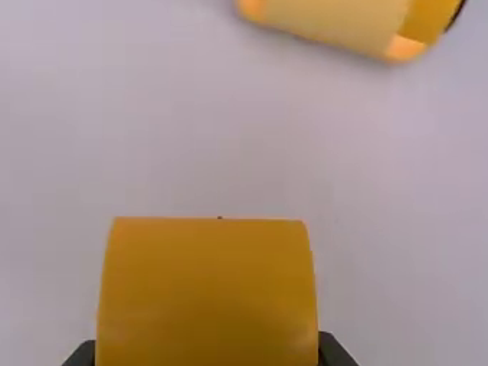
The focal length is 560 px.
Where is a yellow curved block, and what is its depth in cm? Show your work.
Position in the image: (205, 346)
Endpoints: (97, 361), (317, 361)
Apparent size = 317 - 97 = 220 px
Real size: about 3.2 cm
Distance = focal length * real size / apparent size = 560 * 3.2 / 220 = 8.1 cm
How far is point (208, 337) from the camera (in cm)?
8.0
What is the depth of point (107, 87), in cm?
17.0
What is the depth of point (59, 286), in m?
0.18
